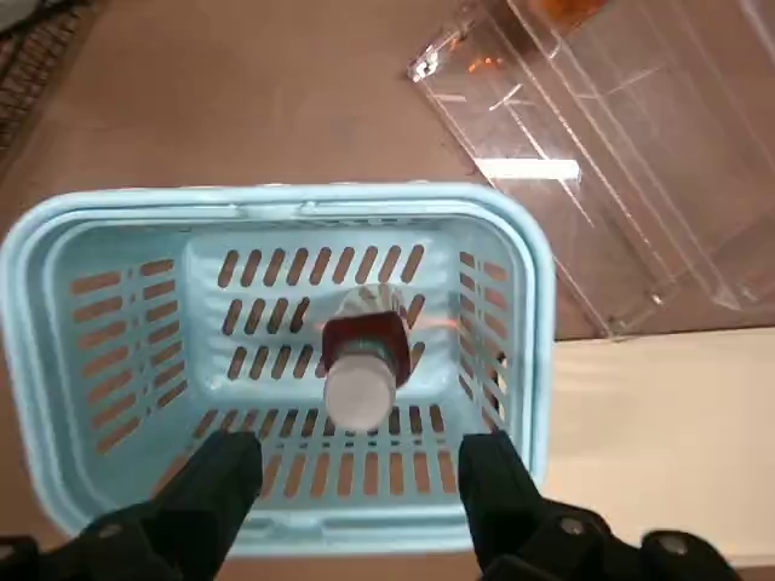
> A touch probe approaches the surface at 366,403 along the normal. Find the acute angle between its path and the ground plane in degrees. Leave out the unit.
83
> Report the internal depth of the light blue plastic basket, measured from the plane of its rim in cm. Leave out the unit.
18
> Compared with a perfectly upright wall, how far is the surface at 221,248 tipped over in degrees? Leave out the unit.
85
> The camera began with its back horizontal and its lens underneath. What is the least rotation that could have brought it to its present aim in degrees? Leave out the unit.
10
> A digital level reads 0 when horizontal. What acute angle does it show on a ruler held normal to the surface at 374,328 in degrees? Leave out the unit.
24
